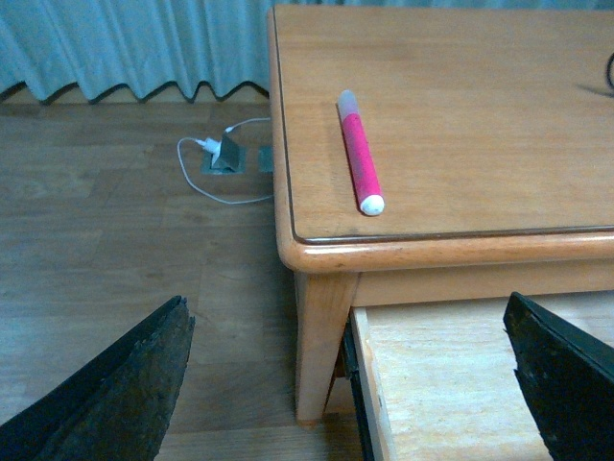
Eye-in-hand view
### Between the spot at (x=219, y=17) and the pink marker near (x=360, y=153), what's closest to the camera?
pink marker near (x=360, y=153)

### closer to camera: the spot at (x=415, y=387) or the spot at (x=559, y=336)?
spot at (x=559, y=336)

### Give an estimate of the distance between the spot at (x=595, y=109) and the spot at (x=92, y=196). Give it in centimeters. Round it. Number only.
103

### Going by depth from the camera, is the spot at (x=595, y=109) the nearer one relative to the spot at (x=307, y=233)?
No

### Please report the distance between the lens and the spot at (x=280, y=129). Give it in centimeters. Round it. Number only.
31

